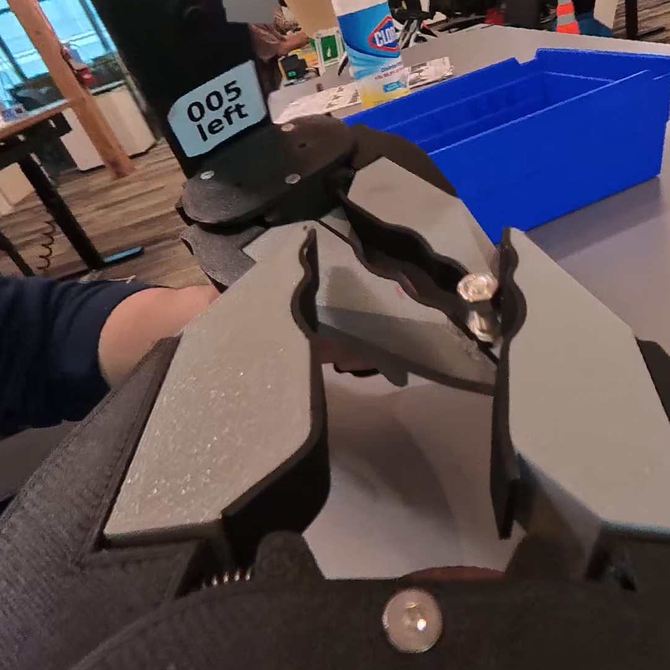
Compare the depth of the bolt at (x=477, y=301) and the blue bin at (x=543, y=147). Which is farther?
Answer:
the blue bin
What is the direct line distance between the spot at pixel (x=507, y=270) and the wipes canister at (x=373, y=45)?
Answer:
72.7 cm
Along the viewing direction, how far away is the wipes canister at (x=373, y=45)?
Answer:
70.8 cm
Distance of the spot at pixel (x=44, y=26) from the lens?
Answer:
428.2 cm
